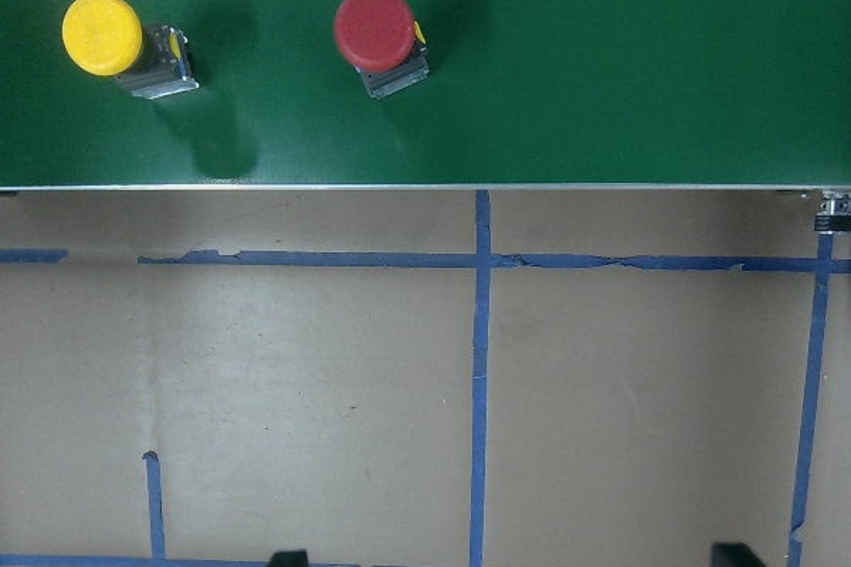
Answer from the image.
<question>In a mirror-image copy of this photo, is the yellow button near (102, 29) to the left or right of the red button near (373, 21)?</question>
<answer>Right.</answer>
<question>If the image were spun half a turn in its own plane, would the yellow button near (102, 29) lie to the right or left of the red button near (373, 21)?</question>
<answer>Right.</answer>
